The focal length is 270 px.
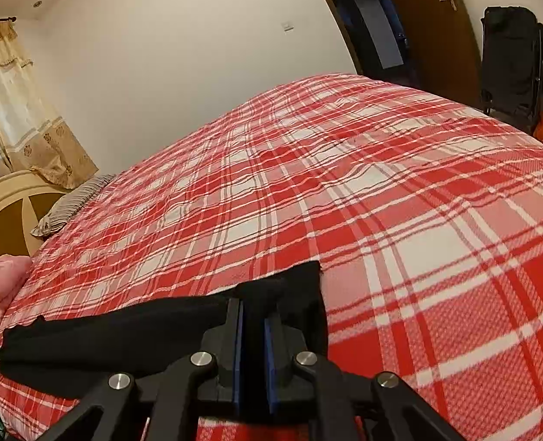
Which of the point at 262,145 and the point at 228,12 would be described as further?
the point at 228,12

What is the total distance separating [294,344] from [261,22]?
2.488 metres

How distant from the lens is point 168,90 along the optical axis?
6.689ft

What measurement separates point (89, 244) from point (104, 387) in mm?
791

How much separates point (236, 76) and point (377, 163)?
2143mm

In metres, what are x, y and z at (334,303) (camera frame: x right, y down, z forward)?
(0.040, 0.051, 0.156)

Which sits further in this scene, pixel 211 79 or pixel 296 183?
pixel 211 79

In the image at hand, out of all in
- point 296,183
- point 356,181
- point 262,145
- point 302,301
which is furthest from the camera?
point 262,145

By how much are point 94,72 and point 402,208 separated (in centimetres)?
273.5

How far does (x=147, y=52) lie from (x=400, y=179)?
244.9 cm

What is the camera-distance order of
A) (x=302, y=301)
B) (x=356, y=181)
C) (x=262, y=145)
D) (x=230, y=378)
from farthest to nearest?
(x=262, y=145) > (x=356, y=181) > (x=302, y=301) > (x=230, y=378)

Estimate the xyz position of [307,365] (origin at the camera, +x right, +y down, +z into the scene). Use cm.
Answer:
(1.2, 4.4, 7.3)

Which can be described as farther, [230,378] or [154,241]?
[154,241]

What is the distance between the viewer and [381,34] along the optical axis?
3.103 metres

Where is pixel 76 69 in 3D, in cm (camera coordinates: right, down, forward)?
(-181.5, -150.0, 172.9)

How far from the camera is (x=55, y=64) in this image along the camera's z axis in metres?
1.626

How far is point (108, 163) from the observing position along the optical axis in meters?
2.168

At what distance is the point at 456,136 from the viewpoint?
31.0 cm

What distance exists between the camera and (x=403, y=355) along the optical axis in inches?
4.03

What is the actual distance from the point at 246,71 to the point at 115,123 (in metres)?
1.315

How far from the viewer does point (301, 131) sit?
2.030ft

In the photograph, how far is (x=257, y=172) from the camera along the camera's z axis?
0.524 meters

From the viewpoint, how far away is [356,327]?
13.2 cm
